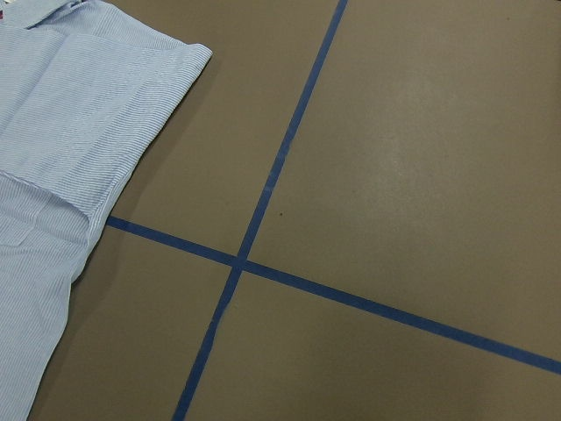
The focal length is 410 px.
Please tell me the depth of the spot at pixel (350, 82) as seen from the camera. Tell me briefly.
The estimated depth of the spot at pixel (350, 82) from the camera is 435 millimetres.

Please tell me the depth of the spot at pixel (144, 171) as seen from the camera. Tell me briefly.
The estimated depth of the spot at pixel (144, 171) from the camera is 410 millimetres.

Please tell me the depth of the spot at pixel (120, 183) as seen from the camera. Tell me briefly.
The estimated depth of the spot at pixel (120, 183) from the camera is 395 millimetres.

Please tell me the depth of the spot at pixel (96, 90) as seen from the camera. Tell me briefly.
The estimated depth of the spot at pixel (96, 90) from the camera is 448 millimetres.

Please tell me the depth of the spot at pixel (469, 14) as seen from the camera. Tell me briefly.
The estimated depth of the spot at pixel (469, 14) from the camera is 460 millimetres.

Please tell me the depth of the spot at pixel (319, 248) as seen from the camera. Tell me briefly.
The estimated depth of the spot at pixel (319, 248) from the camera is 369 millimetres.

